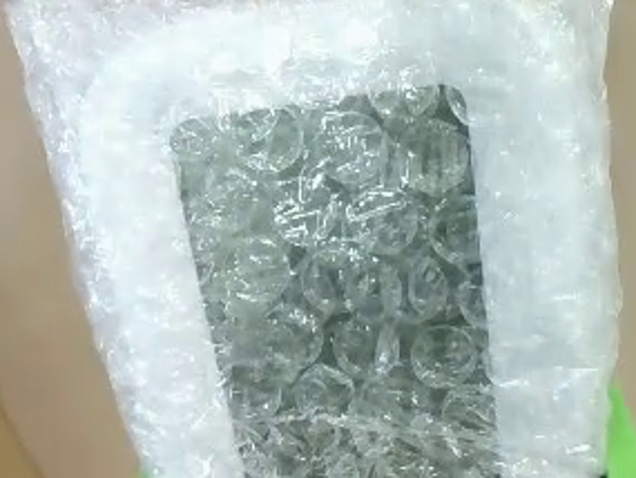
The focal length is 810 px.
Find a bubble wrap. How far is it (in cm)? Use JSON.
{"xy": [326, 146], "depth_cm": 10.1}
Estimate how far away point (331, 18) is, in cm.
9.7
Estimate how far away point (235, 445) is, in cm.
11.2
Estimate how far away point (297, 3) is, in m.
0.097
